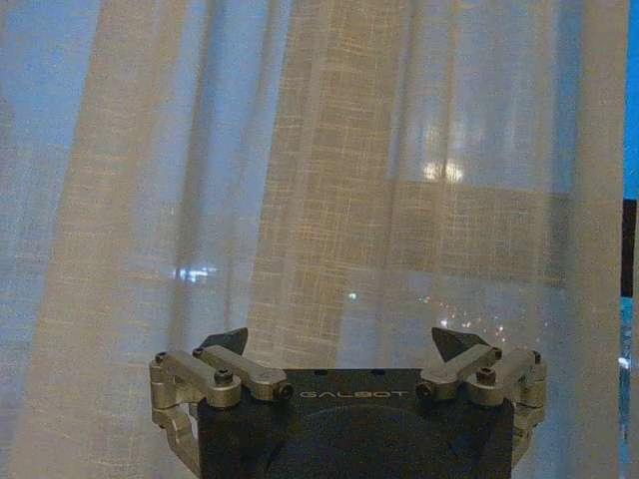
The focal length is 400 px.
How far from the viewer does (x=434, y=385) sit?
0.11 meters

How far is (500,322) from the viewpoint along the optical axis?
248 millimetres

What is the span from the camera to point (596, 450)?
0.23 m

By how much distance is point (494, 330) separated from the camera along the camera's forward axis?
24.8 cm

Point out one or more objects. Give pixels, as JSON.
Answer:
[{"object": "woven cloth", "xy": [330, 200]}]

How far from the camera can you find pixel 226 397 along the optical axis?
0.358 feet
